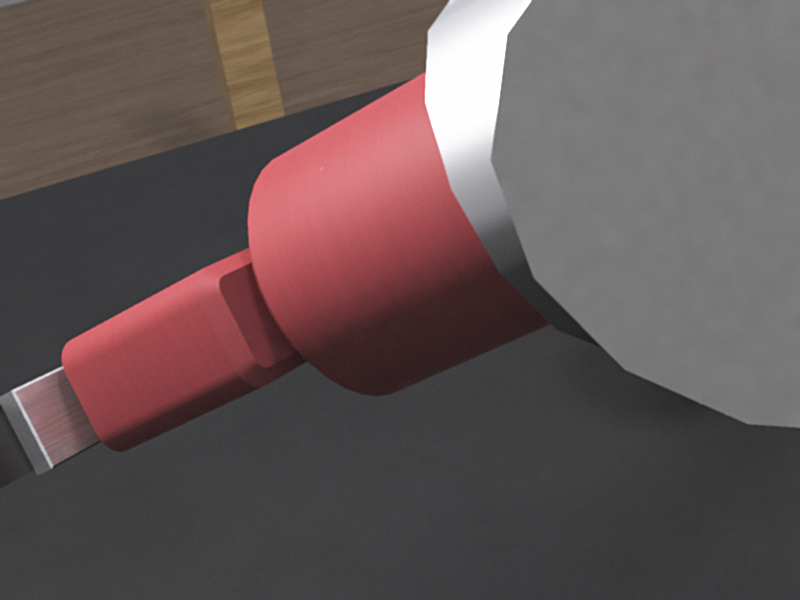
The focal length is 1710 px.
Compared with point column 666, row 398, is point column 381, row 334 closer to the camera?
yep
distance camera point column 369, row 348
37.2 cm
Where along the depth axis is point column 210, row 296, counting from the camera?
36.9 cm
Order point column 641, row 257 and point column 641, row 570 by distance to the camera: which is closest?
point column 641, row 257
